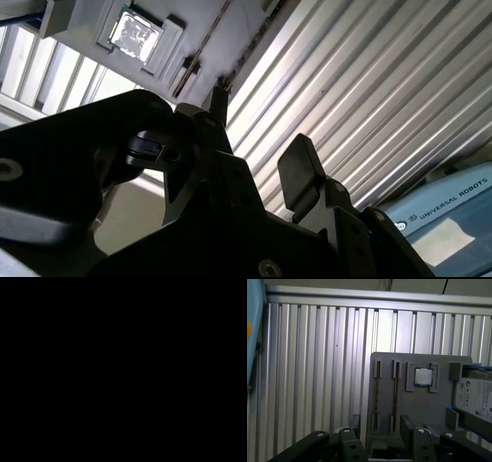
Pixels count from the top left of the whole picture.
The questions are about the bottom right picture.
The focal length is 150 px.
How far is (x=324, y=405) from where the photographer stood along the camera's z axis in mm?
318

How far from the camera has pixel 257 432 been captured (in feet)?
1.065

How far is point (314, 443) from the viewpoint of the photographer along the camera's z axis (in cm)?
9.1

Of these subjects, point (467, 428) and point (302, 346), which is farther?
point (302, 346)

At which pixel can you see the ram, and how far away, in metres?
(394, 394), 0.306 metres

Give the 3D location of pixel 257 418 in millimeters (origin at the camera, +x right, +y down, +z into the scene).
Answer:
(-243, 102, 325)

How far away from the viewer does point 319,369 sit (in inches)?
12.38

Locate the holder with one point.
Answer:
(419, 409)

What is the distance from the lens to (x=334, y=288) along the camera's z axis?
1.000 ft

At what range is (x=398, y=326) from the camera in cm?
30.8

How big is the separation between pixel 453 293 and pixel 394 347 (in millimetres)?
166

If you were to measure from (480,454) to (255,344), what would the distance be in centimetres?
35.2

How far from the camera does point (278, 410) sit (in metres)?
0.322

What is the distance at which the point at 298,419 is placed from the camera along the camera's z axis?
12.58 inches

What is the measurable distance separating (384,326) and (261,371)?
273 millimetres

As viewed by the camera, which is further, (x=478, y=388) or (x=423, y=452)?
(x=478, y=388)

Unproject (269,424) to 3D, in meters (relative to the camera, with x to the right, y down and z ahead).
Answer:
(-0.215, 0.113, 0.321)

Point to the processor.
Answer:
[423, 376]

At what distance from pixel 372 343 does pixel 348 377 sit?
87 millimetres

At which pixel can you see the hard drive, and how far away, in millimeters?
[477, 394], 239 millimeters

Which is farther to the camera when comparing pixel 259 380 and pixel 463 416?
pixel 259 380
